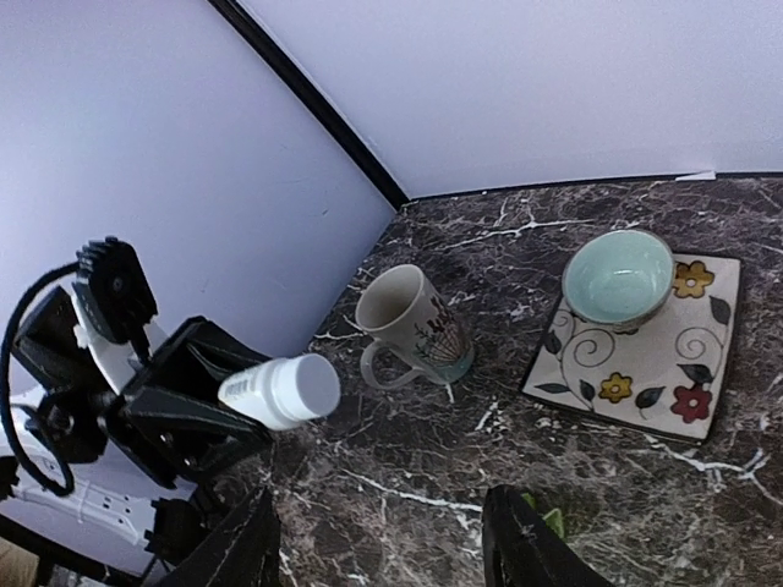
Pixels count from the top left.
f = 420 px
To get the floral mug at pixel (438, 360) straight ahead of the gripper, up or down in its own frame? Down
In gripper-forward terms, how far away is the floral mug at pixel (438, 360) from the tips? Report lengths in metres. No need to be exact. Approximately 0.33 m
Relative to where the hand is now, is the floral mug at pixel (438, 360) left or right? Right
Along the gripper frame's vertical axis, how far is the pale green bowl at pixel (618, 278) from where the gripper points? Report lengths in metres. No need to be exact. 0.07 m down
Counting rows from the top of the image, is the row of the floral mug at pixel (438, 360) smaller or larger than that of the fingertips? Smaller
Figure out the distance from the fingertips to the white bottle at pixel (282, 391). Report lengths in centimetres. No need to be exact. Approximately 9 cm
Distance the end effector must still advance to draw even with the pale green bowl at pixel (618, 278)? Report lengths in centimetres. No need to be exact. Approximately 30 cm
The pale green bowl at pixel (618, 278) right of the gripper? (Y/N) Y
